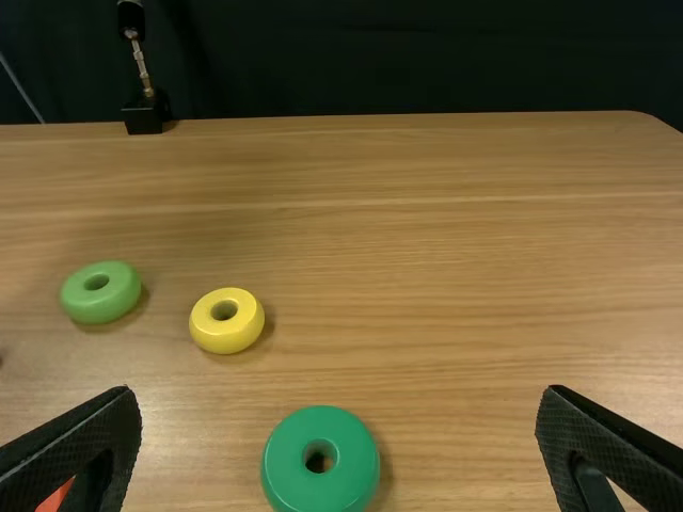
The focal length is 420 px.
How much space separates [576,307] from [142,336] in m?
0.310

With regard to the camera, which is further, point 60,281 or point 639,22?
point 639,22

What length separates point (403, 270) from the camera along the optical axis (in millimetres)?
333

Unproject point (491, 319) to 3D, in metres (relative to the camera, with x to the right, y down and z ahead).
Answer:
(0.111, 0.044, 0.292)

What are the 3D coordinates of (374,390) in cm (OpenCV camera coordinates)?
(2.4, 8.0, 25.0)

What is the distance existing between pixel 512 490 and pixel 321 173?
1.138 ft

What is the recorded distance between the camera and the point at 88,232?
381 millimetres

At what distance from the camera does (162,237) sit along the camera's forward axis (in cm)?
37.3

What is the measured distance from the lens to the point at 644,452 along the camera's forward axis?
6.2 centimetres

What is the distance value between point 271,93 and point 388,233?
0.406 meters

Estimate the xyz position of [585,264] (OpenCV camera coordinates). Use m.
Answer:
(0.205, 0.005, 0.336)

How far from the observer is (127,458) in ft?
0.299

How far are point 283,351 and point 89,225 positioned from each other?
0.811 feet

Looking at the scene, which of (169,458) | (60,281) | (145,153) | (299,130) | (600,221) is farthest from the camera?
(299,130)

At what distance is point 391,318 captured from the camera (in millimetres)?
294

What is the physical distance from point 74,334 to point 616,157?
57.5 cm

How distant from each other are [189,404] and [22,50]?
0.657 meters

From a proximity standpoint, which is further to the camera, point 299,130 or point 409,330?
point 299,130

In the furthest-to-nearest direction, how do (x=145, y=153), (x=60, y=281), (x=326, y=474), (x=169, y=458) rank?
(x=145, y=153)
(x=60, y=281)
(x=169, y=458)
(x=326, y=474)

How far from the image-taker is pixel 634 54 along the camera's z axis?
60.8 cm

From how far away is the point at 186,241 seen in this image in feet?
1.204

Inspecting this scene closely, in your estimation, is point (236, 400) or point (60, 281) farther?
point (60, 281)

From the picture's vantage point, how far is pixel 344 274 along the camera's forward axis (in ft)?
1.085
